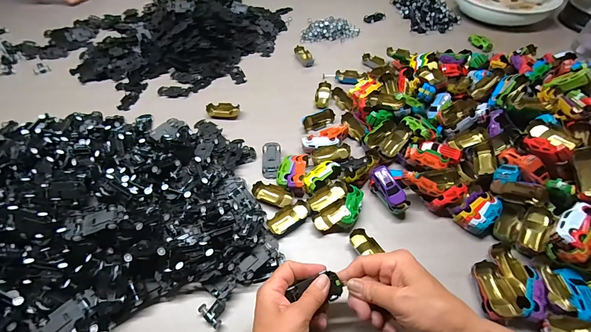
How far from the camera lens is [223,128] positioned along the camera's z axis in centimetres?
55.3

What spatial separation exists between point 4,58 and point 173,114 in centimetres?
47.5

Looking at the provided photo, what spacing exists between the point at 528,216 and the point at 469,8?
0.618m

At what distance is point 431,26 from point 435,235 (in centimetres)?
59.7

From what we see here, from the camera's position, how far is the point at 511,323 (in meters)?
0.345

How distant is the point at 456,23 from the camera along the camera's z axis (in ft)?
2.569

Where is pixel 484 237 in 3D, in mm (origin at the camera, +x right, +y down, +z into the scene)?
(262, 100, 413)

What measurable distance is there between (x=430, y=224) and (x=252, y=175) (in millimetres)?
278

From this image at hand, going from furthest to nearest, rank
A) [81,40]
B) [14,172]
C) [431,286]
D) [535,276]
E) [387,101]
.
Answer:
[81,40], [387,101], [14,172], [535,276], [431,286]

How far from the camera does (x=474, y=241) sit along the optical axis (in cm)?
40.9

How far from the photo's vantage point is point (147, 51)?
0.679 metres

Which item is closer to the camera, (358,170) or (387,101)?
(358,170)

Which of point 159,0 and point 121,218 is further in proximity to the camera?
point 159,0

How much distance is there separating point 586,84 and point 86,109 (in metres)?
0.898

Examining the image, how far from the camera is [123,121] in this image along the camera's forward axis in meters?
0.565

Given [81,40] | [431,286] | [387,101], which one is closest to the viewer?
[431,286]

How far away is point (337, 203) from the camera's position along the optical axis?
17.17 inches

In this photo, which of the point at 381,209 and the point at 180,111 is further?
the point at 180,111

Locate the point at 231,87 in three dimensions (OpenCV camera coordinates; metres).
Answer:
(-0.136, -0.167, 0.634)

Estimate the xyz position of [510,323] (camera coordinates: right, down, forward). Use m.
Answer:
(0.249, 0.182, 0.346)

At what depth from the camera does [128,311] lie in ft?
1.148

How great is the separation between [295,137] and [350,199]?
17.0 cm

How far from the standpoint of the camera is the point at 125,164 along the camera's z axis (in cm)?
43.1
